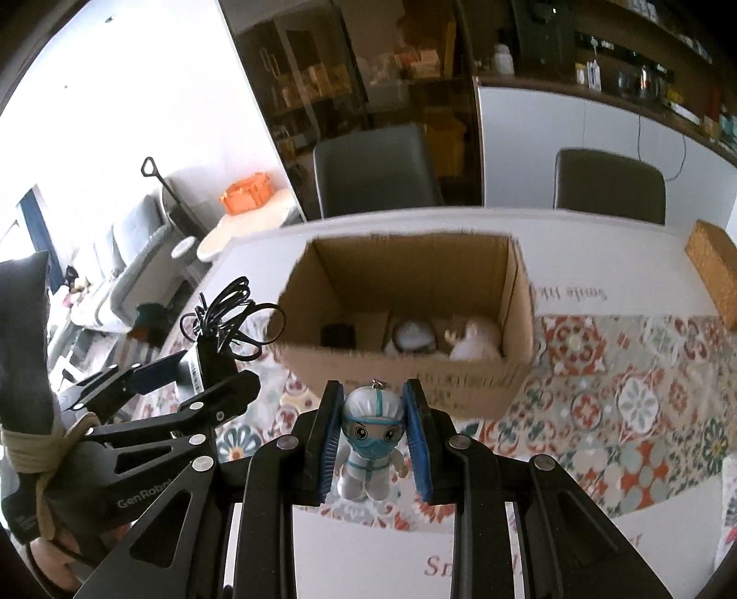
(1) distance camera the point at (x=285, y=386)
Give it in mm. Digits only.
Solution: 395
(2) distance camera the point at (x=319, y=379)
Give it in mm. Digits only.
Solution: 289
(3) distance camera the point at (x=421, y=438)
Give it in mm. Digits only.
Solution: 79
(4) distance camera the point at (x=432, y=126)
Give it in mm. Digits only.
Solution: 940
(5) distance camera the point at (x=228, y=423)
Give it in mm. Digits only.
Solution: 373
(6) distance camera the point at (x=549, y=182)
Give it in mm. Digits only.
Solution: 828
